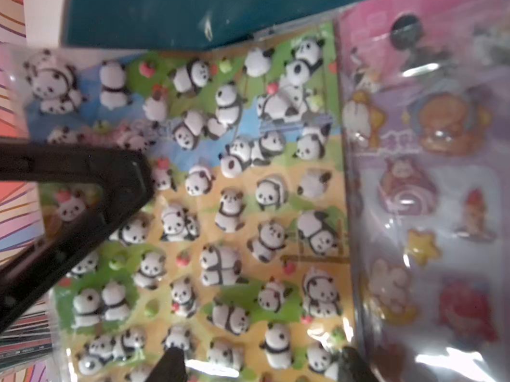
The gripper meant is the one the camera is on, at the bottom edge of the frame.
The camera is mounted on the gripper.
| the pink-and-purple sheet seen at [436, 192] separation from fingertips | 0.067 meters |
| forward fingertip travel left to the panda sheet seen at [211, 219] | 0.033 meters |
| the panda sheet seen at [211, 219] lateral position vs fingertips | left by 0.017 meters |
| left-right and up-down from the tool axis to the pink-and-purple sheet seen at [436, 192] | right by 0.046 meters; up by 0.048 meters |
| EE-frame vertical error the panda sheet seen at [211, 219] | up by 0.027 meters |
